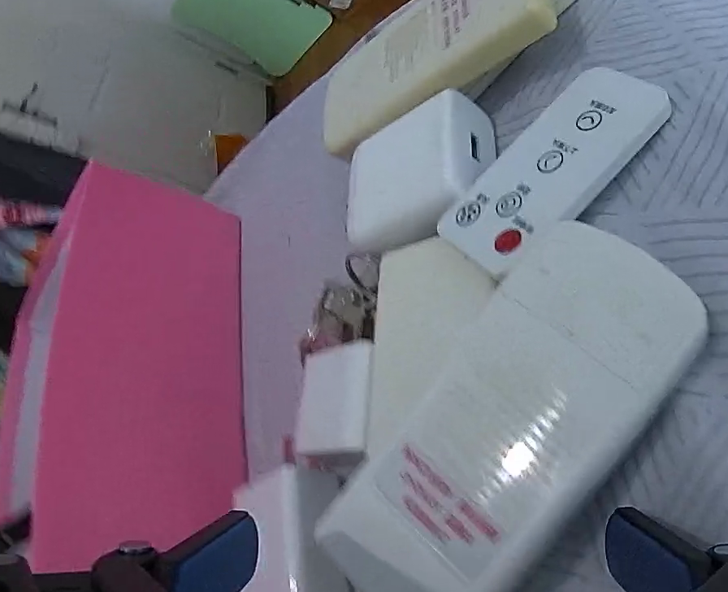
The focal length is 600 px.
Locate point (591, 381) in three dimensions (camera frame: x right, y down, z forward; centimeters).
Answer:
(4.9, 1.8, 12.4)

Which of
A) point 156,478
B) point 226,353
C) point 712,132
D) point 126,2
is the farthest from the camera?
point 126,2

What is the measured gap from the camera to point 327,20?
2245 mm

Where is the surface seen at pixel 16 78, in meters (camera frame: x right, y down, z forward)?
(-1.126, -0.732, 1.646)

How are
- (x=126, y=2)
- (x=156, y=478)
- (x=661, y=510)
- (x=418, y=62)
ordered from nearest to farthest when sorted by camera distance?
(x=661, y=510)
(x=418, y=62)
(x=156, y=478)
(x=126, y=2)

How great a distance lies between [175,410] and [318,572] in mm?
126

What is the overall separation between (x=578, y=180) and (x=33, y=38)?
2214mm

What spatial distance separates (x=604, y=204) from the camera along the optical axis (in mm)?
159

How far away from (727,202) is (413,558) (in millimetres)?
116

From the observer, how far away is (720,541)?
104mm

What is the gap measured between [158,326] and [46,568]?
0.137 metres

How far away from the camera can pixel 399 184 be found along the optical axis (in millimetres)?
202

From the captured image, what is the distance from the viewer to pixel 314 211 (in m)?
0.298

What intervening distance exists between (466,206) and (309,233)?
129 millimetres

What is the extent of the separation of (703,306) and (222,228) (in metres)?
0.303

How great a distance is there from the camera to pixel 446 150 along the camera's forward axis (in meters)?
0.189

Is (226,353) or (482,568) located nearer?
(482,568)

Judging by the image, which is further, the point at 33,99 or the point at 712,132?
the point at 33,99

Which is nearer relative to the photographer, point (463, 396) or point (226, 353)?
point (463, 396)

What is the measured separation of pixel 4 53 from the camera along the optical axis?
1.654 metres

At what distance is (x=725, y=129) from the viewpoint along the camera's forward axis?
13.5 cm

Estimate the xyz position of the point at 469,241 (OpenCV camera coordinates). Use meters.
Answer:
(0.030, -0.016, 0.171)

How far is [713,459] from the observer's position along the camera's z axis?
0.112 m
